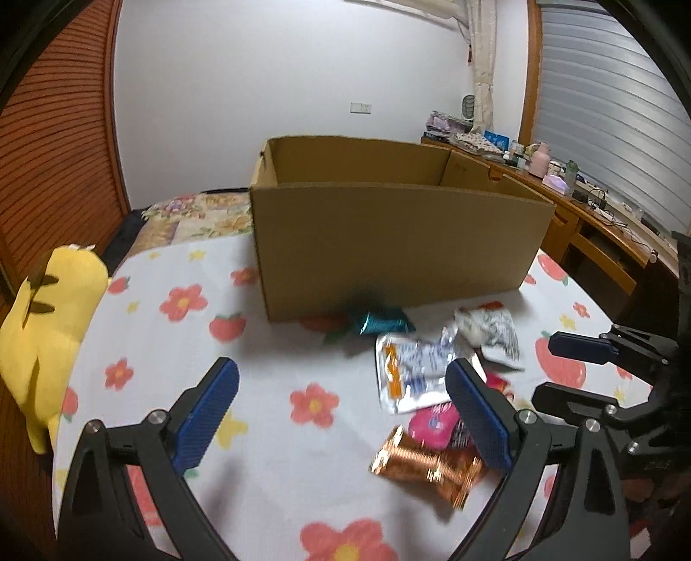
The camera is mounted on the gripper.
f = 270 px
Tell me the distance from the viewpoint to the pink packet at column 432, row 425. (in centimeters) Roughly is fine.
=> 16
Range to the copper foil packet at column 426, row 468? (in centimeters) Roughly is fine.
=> 12
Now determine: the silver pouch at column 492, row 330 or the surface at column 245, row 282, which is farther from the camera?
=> surface at column 245, row 282
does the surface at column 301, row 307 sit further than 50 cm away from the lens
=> No
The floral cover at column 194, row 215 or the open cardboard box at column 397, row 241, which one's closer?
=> open cardboard box
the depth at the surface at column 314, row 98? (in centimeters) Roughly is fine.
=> 157
